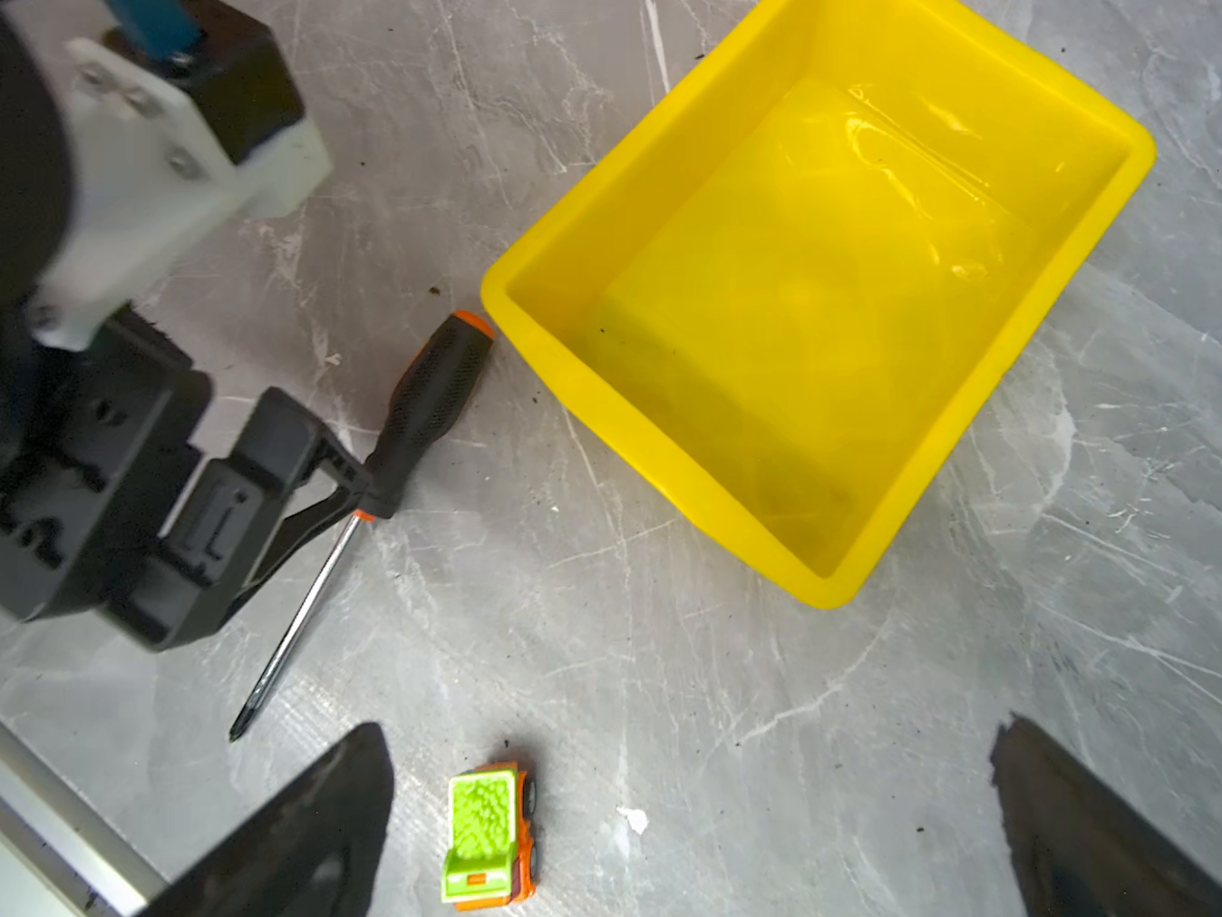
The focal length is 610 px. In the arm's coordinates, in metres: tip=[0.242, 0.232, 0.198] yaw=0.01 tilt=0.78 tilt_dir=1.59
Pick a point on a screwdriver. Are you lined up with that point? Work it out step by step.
Screwdriver: pixel (432, 392)
Spot straight below the gripper: (700, 671)
Error right in the image ≈ -0.122 m
Error up in the image ≈ 0.110 m
Image right, in the arm's axes = (cos(yaw), sin(yaw)) = (cos(0.01), sin(0.01)) = (1.000, 0.010)
Image up, in the arm's axes = (-sin(yaw), cos(yaw)) = (-0.010, 1.000)
Move = error right · image right + error up · image up = -0.122 · (1.000, 0.010) + 0.110 · (-0.010, 1.000) = (-0.123, 0.109) m
Target = tip + move = (0.242, 0.232) + (-0.123, 0.109) = (0.119, 0.341) m
Length of the move = √((-0.123)² + 0.109²) = 0.164 m
Lined up (within 0.02 m)? 0.164 ≥ 0.02, so no
